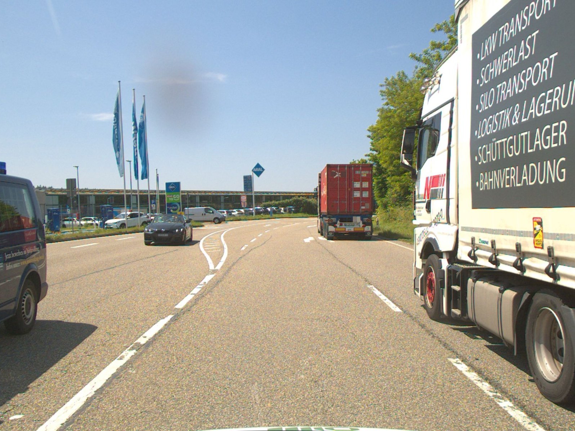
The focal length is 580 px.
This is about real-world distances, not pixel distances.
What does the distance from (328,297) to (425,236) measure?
2.48 metres

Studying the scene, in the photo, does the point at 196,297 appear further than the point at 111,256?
No

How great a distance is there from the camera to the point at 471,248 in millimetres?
6785

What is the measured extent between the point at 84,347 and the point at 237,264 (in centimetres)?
1089

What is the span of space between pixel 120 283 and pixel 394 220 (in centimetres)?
3771

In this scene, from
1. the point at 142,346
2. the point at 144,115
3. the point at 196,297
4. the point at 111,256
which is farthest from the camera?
the point at 144,115

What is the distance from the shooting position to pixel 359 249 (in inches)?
971

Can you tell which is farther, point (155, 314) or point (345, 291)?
point (345, 291)

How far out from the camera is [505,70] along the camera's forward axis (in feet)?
18.5

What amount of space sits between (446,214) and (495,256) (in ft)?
6.73

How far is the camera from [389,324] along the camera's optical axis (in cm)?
816

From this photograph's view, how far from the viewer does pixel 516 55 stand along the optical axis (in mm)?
5460

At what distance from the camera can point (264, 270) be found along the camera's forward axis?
15.3m

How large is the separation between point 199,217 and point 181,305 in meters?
58.1

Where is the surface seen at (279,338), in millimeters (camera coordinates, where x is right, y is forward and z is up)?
(-101, 7078, -1432)

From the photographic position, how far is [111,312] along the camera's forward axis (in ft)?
28.6

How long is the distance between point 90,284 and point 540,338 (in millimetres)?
9466

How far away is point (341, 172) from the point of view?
30278mm

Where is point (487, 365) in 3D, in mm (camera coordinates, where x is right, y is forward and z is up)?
(2093, 6087, -1494)

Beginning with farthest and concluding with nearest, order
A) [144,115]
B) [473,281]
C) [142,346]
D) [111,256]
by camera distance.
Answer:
1. [144,115]
2. [111,256]
3. [473,281]
4. [142,346]

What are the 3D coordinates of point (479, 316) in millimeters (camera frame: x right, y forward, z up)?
(2236, 6766, -1117)

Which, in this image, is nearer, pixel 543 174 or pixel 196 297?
pixel 543 174

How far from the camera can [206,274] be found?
14.3 metres
